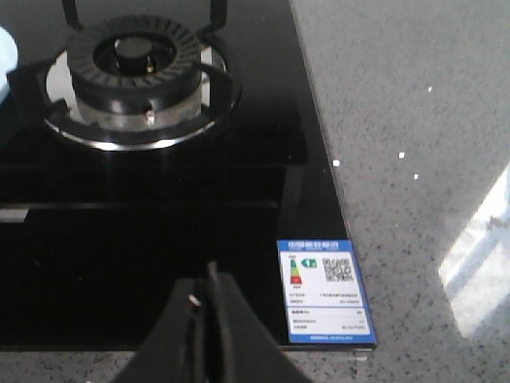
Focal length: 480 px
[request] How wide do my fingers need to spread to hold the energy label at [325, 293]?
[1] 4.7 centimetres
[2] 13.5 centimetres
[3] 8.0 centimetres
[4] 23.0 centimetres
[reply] [1]
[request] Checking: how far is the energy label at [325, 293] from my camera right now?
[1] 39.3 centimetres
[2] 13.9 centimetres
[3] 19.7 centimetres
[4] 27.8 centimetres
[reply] [4]
